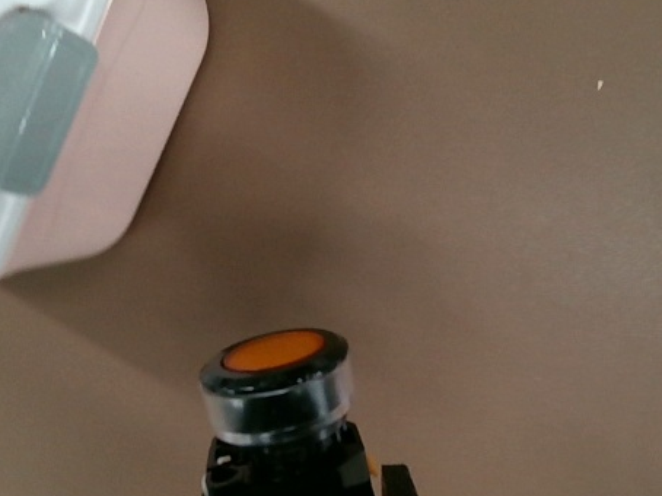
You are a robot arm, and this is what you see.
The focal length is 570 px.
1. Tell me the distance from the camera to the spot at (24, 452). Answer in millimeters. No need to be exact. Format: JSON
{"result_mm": 400}
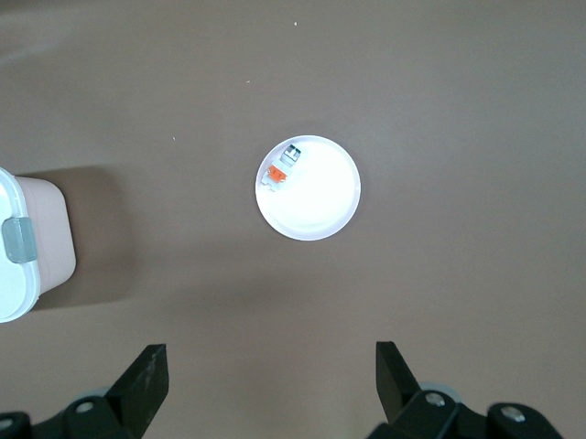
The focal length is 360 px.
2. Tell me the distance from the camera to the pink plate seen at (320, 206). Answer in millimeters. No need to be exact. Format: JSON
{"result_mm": 639}
